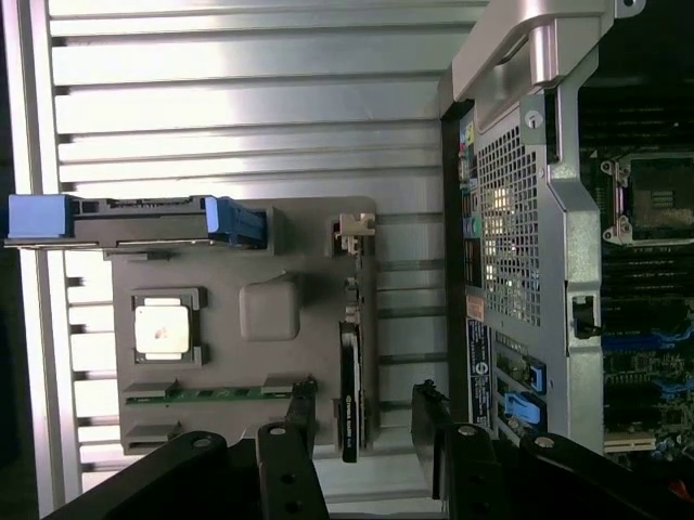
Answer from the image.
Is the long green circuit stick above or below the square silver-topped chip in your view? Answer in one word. Below
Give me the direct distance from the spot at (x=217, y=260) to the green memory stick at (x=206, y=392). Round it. 0.11m.
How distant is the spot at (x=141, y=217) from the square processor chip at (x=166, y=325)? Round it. 0.16m.
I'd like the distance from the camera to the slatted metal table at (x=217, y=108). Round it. 0.36m.
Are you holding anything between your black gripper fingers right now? No, nothing.
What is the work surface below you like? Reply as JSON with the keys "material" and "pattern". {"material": "metal", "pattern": "parallel grooves"}
